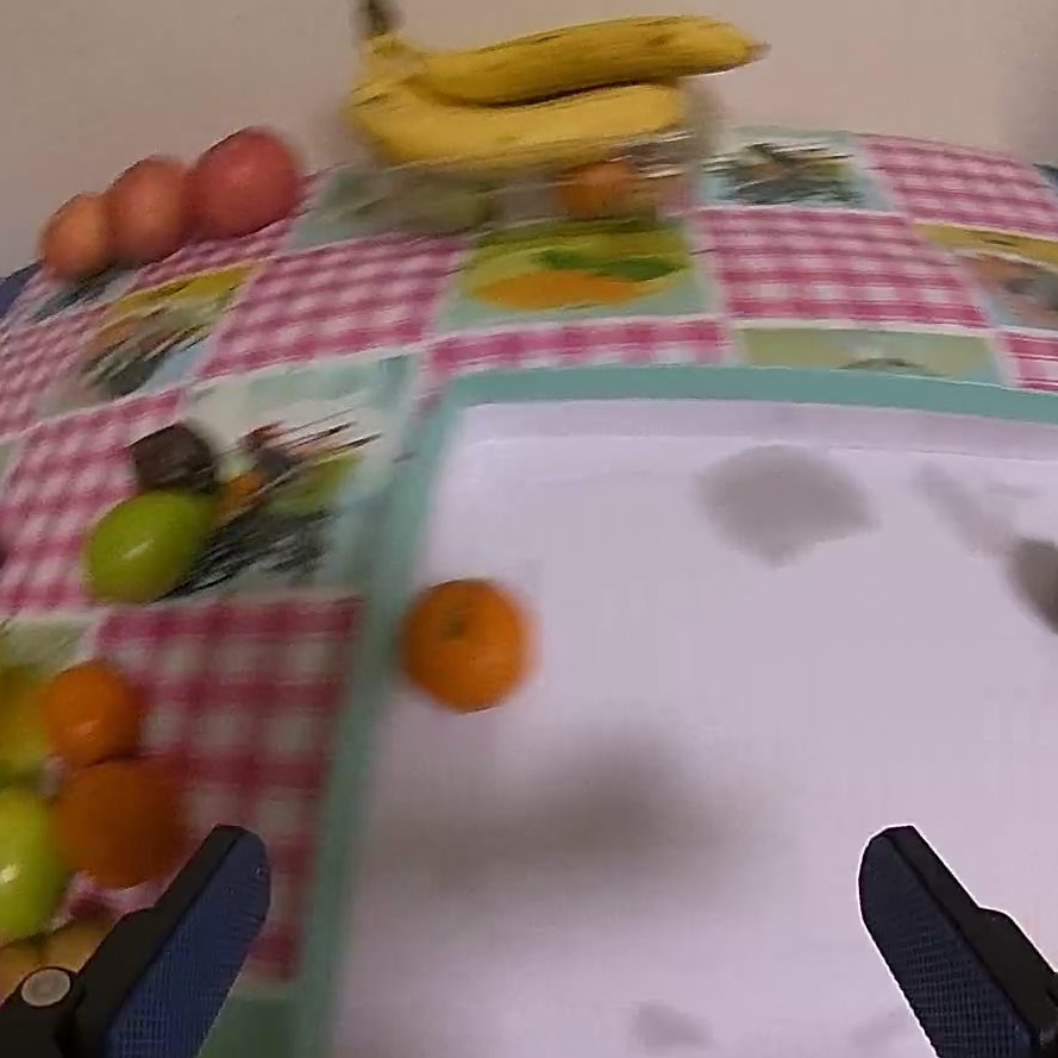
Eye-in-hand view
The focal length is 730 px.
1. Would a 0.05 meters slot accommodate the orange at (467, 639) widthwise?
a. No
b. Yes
b
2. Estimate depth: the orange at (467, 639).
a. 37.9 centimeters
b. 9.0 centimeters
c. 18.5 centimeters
c
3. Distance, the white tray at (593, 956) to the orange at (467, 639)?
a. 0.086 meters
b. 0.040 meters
a
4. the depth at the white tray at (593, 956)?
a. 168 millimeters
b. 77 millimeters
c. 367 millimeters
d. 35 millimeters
a
